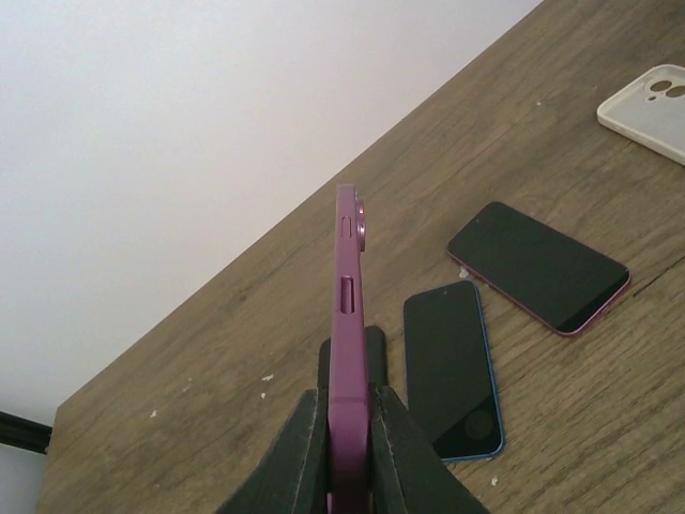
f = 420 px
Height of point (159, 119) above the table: 0.209 meters
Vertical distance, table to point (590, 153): 0.000 meters
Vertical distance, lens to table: 0.315 meters
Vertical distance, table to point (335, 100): 0.085 meters
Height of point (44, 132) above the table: 0.276 meters
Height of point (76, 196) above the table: 0.207 meters
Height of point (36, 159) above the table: 0.263 meters
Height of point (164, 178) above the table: 0.155 meters
